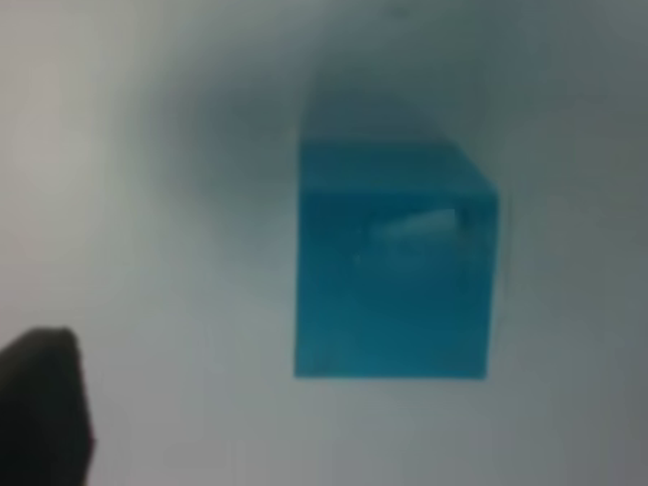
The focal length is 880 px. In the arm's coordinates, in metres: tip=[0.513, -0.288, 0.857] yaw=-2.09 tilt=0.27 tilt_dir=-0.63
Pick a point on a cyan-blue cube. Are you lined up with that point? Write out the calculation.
Cyan-blue cube: pixel (396, 215)
Where the gripper would land: (360, 256)
Gap right in the picture ≈ 0.007 m
Gap up in the picture ≈ 0.008 m
Picture right, in the arm's axes = (cos(yaw), sin(yaw)) = (cos(-2.09), sin(-2.09)) = (-0.496, -0.868)
Picture up, in the arm's axes = (-sin(yaw), cos(yaw)) = (0.868, -0.496)
Move = gap right × picture right + gap up × picture up = 0.007 × (-0.496, -0.868) + 0.008 × (0.868, -0.496) = (0.003, -0.010) m
Goal = tip + move = (0.513, -0.288) + (0.003, -0.010) = (0.516, -0.298) m
Length of the move = √(0.003² + (-0.010)²) = 0.010 m
Lined up (within 0.02 m)? 0.010 < 0.02, so yes
